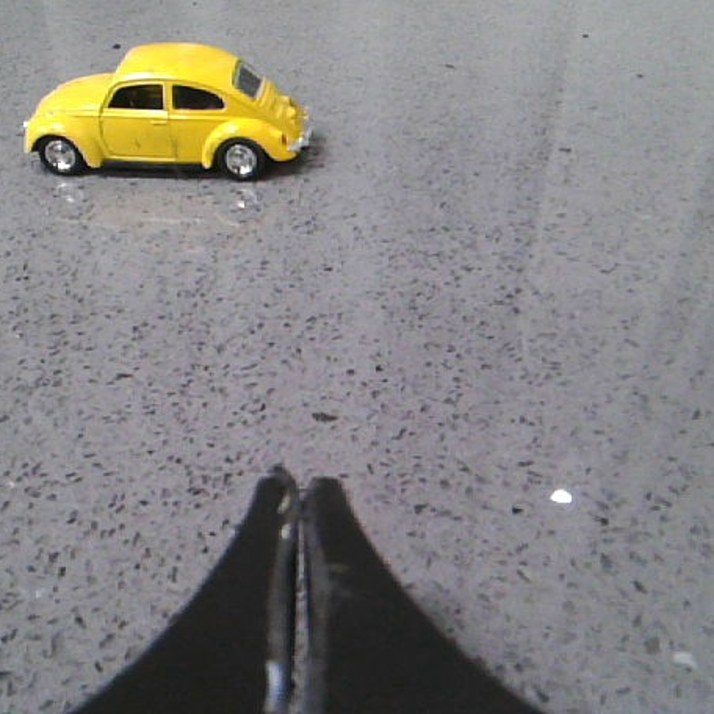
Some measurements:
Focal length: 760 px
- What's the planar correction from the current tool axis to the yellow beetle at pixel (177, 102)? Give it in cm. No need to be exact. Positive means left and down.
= 4, -5
